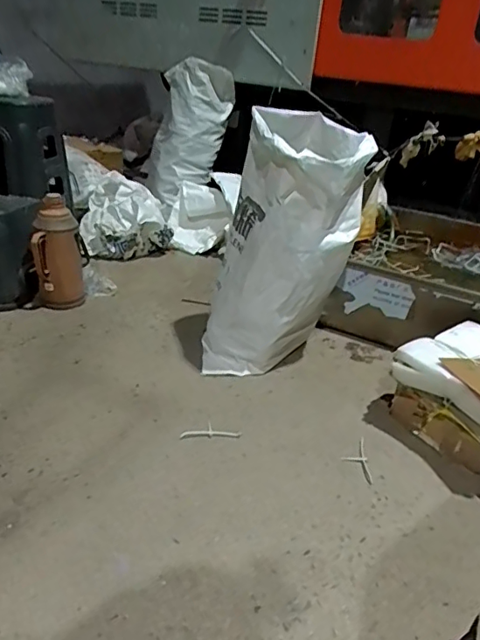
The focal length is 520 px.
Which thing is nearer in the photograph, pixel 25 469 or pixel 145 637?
pixel 145 637

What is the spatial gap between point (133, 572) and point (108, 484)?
0.24 meters

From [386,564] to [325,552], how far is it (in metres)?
0.12

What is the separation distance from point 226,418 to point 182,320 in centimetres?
52.1

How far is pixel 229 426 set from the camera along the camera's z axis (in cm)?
137.2

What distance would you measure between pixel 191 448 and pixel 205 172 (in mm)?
1640

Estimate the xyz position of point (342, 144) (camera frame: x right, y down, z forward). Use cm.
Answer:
(29.5, -50.5, 150.9)

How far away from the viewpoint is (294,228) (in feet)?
4.54

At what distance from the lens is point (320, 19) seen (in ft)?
7.46

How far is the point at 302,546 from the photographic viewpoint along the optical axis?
105.2cm

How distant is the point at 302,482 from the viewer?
3.990 feet

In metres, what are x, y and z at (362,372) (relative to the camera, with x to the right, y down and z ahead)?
(0.390, 0.168, 1.663)

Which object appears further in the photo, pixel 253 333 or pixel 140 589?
pixel 253 333

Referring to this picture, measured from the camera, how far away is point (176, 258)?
93.03 inches

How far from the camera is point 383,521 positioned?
113.1 cm

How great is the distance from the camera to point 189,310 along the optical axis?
1877 millimetres

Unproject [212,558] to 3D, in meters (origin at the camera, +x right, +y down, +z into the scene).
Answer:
(-0.054, 0.461, 1.009)

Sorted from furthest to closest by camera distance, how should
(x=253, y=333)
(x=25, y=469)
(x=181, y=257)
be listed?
(x=181, y=257), (x=253, y=333), (x=25, y=469)

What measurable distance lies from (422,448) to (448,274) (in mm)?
974

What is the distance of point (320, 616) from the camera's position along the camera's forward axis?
0.92 metres

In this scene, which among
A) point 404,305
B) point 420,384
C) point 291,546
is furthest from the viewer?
point 404,305

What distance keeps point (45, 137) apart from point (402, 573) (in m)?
1.63

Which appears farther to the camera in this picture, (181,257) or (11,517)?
(181,257)
